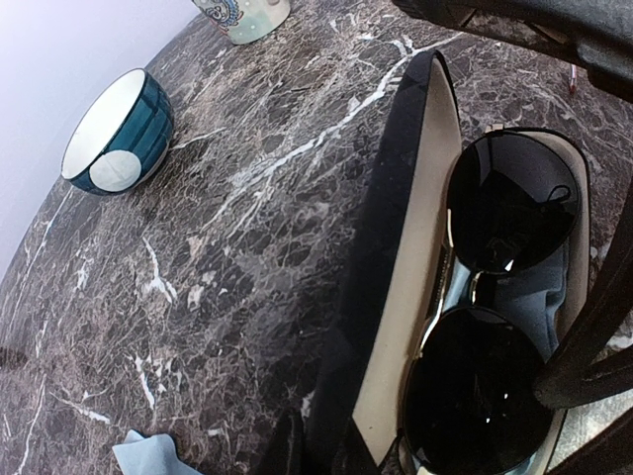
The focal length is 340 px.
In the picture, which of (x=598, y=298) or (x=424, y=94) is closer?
(x=598, y=298)

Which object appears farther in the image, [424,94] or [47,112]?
[47,112]

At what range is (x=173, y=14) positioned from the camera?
0.41 m

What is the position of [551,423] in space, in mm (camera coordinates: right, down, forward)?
(81, 61, 81)

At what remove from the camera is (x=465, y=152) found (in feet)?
0.41

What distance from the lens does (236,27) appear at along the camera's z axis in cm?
27.6

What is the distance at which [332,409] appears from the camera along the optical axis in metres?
0.07

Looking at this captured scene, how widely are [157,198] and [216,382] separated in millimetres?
158

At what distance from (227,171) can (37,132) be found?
385 millimetres

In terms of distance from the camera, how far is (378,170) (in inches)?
3.42

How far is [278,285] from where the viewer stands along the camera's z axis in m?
0.18

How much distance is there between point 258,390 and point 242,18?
0.994 ft

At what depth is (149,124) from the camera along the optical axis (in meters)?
0.23

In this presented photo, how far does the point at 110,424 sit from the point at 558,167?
304mm

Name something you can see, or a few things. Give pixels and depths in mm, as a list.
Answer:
- sunglasses (509, 198): 112 mm
- open black case (390, 228): 79 mm

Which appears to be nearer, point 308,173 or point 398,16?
point 308,173

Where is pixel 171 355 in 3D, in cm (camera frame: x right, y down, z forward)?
(-8.5, 7.2, 19.0)

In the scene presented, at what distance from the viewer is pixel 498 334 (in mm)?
100
